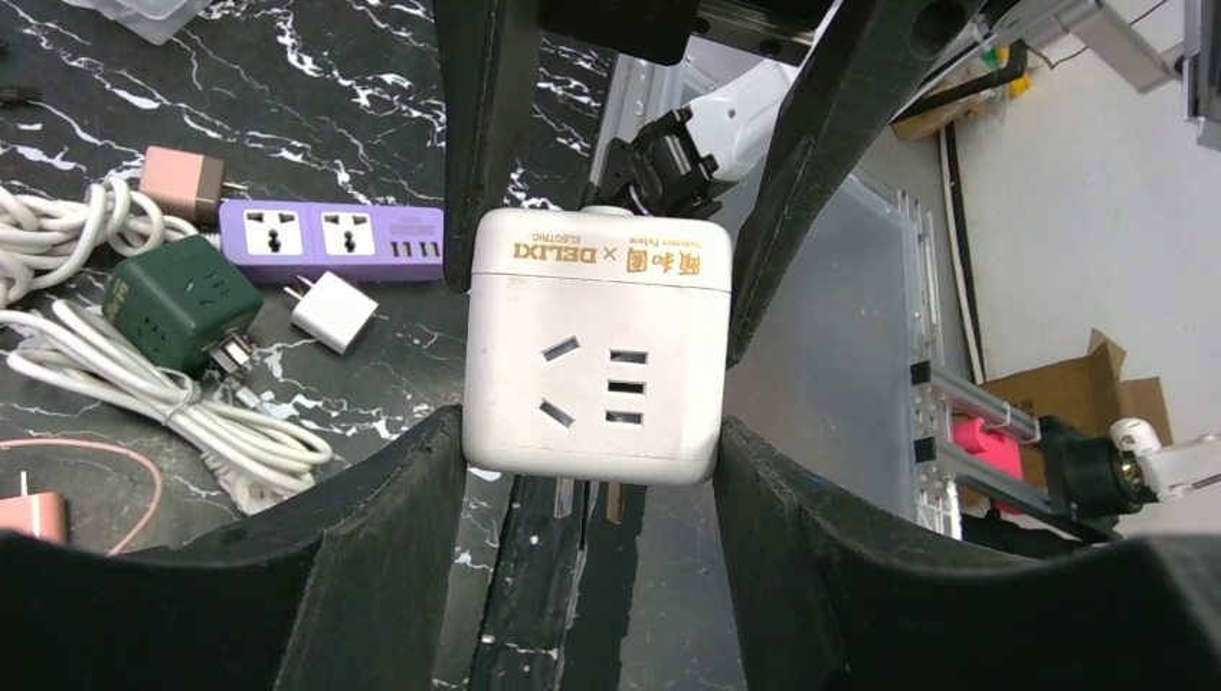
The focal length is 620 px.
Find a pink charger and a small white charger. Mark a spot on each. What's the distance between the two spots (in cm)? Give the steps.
Pink charger: at (998, 449), depth ≈ 85.9 cm
Small white charger: at (599, 281), depth ≈ 13.0 cm
Difference in the image plane ≈ 57.7 cm
Depth difference = 85.9 - 13.0 = 72.9 cm
Total distance = sqrt(difference in the image plane^2 + depth difference^2) = sqrt(57.7^2 + 72.9^2) = 93.0 cm
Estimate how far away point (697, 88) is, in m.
0.768
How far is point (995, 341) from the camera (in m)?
2.355
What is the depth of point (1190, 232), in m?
1.894
